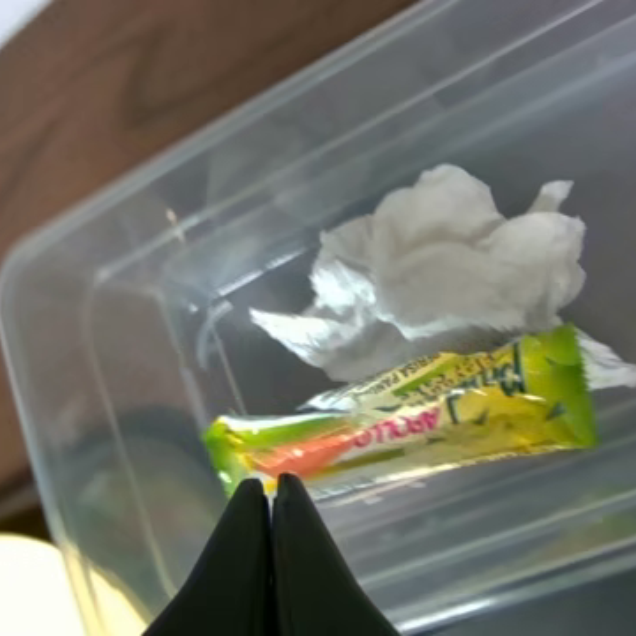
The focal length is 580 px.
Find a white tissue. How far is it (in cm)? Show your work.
Position in the image: (442, 276)
Endpoints: (316, 293), (583, 229)
Size in the image = sqrt((583 - 316)^2 + (293 - 229)^2) = 275 px
True size ≈ 9.4 cm
Depth = focal length * true size / size in the image = 580 * 9.4 / 275 = 19.8 cm
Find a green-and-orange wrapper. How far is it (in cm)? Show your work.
Position in the image: (453, 412)
Endpoints: (216, 467), (585, 384)
Size in the image = sqrt((585 - 216)^2 + (467 - 384)^2) = 378 px
True size ≈ 13.0 cm
Depth = focal length * true size / size in the image = 580 * 13.0 / 378 = 19.9 cm
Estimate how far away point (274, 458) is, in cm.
21.1
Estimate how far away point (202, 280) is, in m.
0.27
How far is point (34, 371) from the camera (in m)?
0.17
